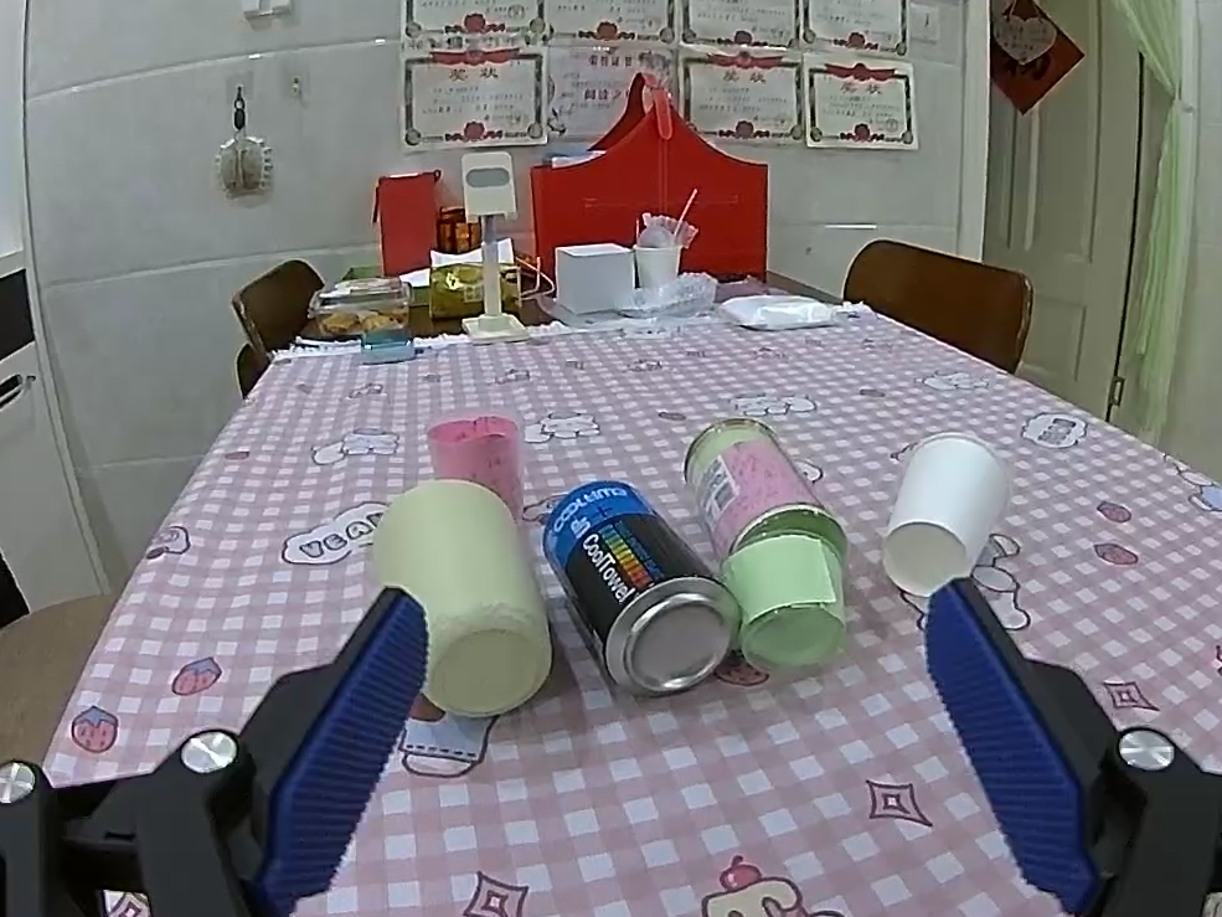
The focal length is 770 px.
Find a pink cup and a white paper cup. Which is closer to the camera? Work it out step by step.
Pink cup: at (477, 449), depth ≈ 45.9 cm
White paper cup: at (952, 500), depth ≈ 40.5 cm
Depths: 40.5 < 45.9
Answer: white paper cup
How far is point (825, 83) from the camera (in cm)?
152.7
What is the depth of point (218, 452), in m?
0.576
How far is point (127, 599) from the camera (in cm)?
35.9
